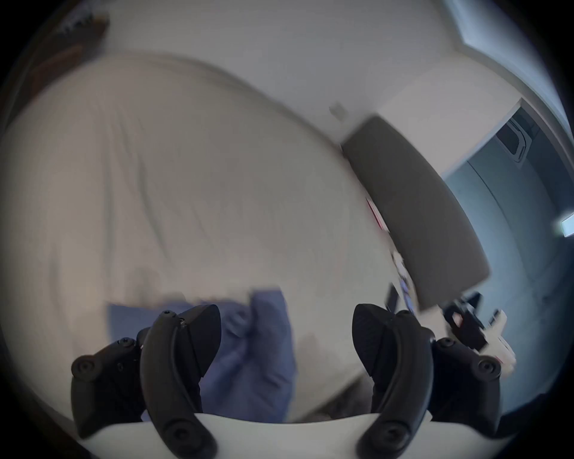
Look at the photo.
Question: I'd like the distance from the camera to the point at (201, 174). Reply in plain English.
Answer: The point at (201, 174) appears at a camera distance of 12.4 in.

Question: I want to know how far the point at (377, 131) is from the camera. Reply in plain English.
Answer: The distance between the lens and the point at (377, 131) is 44.2 in.

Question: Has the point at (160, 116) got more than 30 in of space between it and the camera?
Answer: no

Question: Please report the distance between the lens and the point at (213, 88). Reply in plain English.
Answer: The point at (213, 88) lies at roughly 22.7 in from the camera.

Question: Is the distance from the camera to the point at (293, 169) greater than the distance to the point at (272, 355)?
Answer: yes

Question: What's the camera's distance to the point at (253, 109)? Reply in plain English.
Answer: The distance between the lens and the point at (253, 109) is 27.2 in.

